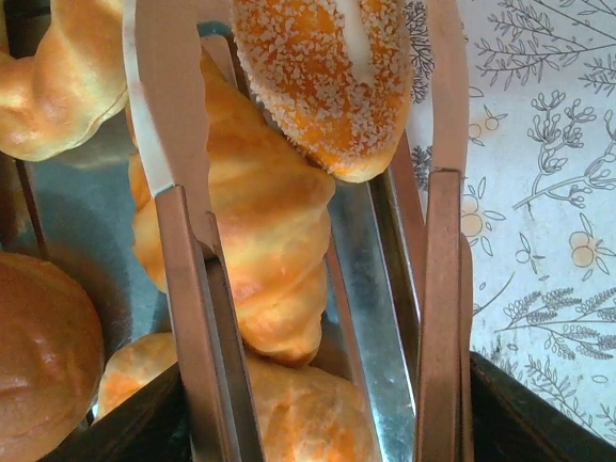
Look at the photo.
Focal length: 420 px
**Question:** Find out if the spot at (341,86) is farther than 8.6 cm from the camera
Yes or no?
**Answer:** yes

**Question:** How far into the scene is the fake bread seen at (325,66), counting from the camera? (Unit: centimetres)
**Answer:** I'd say 13.8 cm.

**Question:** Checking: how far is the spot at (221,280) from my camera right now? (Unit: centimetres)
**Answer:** 9.0 cm from the camera.

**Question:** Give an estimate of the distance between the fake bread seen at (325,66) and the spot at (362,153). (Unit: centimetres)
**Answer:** It's about 3.3 cm.

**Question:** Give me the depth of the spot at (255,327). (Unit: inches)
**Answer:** I'd estimate 6.4 in.

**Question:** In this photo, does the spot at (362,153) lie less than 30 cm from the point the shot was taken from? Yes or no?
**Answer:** yes

